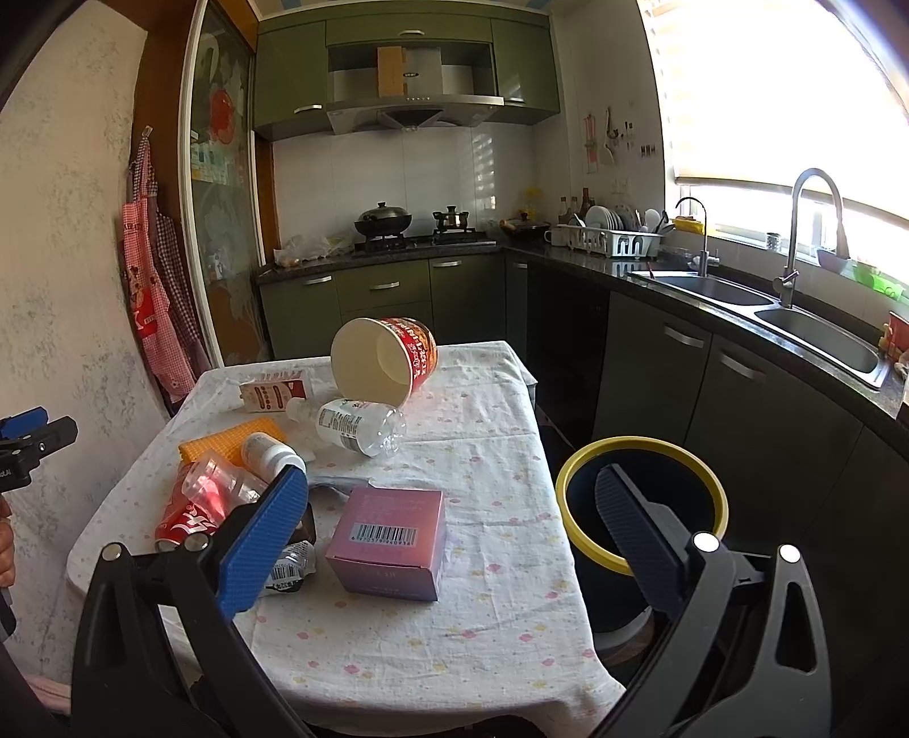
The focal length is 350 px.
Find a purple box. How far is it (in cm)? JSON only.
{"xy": [386, 546], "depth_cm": 21.9}
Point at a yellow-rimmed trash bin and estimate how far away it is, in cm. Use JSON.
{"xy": [667, 475], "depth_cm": 42.0}
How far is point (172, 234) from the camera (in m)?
0.872
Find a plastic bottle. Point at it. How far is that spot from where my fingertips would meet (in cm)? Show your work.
Where the fingertips would meet: at (453, 469), depth ~ 12.9 cm
Plastic bottle: at (370, 429), depth ~ 35.9 cm
Ahead = object depth - fingertip depth = 35.9 - 12.9 = 23.0 cm
Right of the fingertips ~ -8.6 cm
Down from the fingertips ~ 2.3 cm
Straight-line distance = sqrt(ahead**2 + right**2 + down**2) = sqrt(23.0**2 + (-8.6)**2 + 2.3**2) = 24.7 cm
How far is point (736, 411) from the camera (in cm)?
53.4
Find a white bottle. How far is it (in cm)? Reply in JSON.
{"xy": [263, 455], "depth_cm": 31.6}
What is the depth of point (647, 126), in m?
1.086
